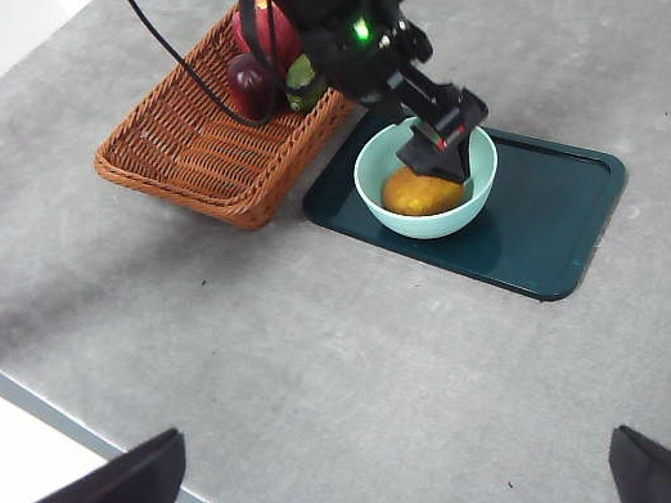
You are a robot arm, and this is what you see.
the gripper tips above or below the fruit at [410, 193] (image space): Below
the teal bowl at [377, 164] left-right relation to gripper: Left
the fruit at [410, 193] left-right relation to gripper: Right
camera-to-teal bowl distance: 51cm
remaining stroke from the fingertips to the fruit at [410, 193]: 38cm
